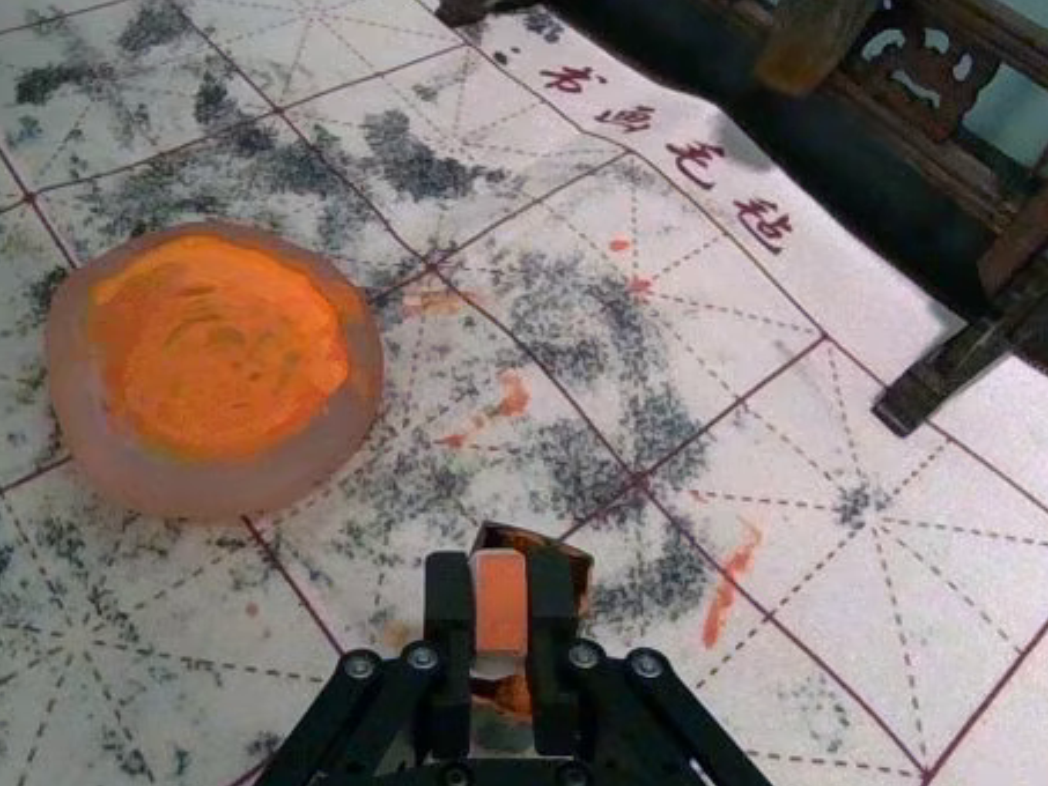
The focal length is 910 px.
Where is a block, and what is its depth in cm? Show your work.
Location: (503, 616)
Edge pixels: (498, 548), (501, 678)
Apparent span = √((501 - 498)² + (678 - 548)²) = 130 px
Actual span ≈ 2.1 cm
Depth = focal length · actual span / apparent span = 910 · 2.1 / 130 = 14.7 cm
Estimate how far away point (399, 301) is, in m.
0.302
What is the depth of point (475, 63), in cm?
39.6
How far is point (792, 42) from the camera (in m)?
0.296
